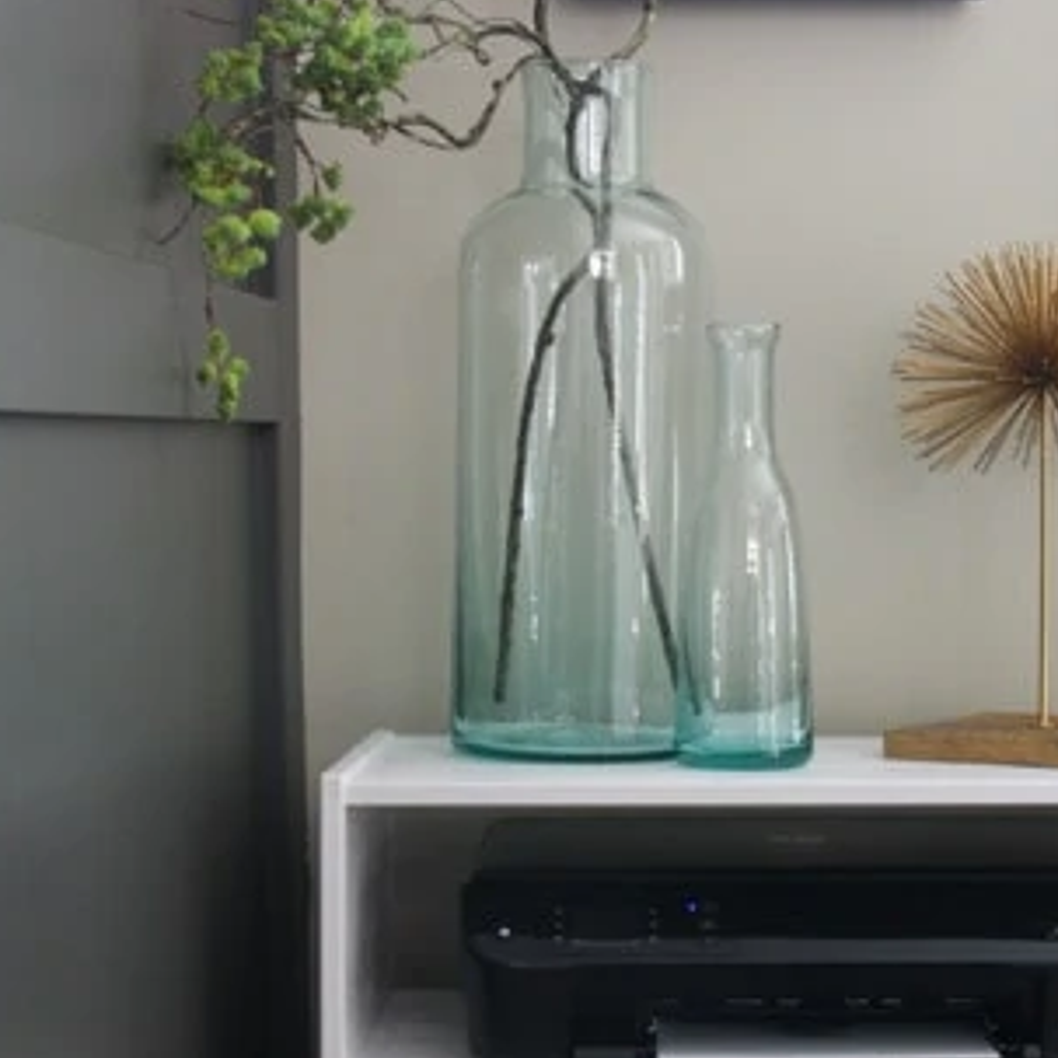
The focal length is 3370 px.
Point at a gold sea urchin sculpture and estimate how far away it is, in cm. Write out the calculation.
Position in the image: (1038, 403)
Opposite edges: (1031, 759), (1045, 249)
Size in pixels = sqrt((1045 - 1031)^2 + (759 - 249)^2) = 510 px
Actual size: about 36.1 cm
Distance = focal length * actual size / size in pixels = 3370 * 36.1 / 510 = 238.5 cm
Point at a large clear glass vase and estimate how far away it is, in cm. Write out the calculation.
Position in the image: (577, 438)
Opposite edges: (556, 759), (598, 68)
Size in pixels = sqrt((598 - 556)^2 + (759 - 68)^2) = 692 px
Actual size: about 47.0 cm
Distance = focal length * actual size / size in pixels = 3370 * 47.0 / 692 = 228.9 cm
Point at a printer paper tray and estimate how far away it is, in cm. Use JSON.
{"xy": [808, 1052], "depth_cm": 210.7}
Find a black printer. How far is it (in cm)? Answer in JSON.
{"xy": [797, 958], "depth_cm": 211.4}
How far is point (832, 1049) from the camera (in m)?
2.113
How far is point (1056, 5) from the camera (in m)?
2.458
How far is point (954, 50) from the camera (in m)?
2.457
